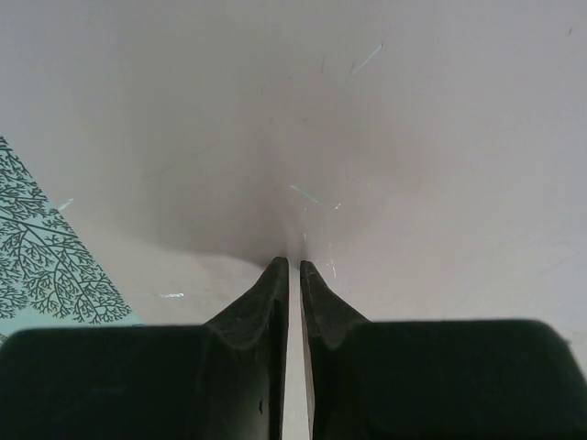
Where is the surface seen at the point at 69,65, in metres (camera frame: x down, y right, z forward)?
(-0.044, -0.062, 0.101)

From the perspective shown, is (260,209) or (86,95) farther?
(260,209)

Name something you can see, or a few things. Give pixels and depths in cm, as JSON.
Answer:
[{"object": "paper", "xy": [57, 266], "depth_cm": 13.1}]

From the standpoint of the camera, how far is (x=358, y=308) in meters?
0.174

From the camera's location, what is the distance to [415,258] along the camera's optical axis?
0.542ft

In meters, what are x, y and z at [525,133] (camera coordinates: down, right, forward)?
(-0.035, 0.094, 0.143)

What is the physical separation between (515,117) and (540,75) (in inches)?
0.63

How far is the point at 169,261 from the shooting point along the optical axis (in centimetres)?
13.9

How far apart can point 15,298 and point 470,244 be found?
0.192 metres

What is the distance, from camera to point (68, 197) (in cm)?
11.9

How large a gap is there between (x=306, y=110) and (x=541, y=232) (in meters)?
0.135

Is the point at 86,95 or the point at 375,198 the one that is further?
the point at 375,198

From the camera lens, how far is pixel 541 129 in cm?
14.4

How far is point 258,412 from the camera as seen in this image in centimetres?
6.4

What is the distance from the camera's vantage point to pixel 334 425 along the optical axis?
58mm

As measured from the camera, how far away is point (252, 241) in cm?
14.2

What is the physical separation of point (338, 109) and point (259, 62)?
3.1cm
